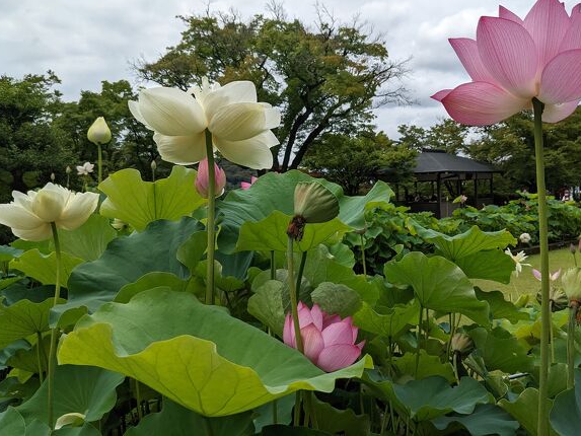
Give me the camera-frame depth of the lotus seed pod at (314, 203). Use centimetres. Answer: 93.7 centimetres.
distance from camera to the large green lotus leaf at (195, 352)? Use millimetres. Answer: 774 millimetres.
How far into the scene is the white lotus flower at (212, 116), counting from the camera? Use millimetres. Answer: 1058 millimetres.
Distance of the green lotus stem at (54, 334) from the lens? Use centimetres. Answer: 111.8 centimetres.
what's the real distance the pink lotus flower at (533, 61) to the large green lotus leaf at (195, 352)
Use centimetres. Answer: 55.4 centimetres.
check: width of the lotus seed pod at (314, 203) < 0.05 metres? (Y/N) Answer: N.
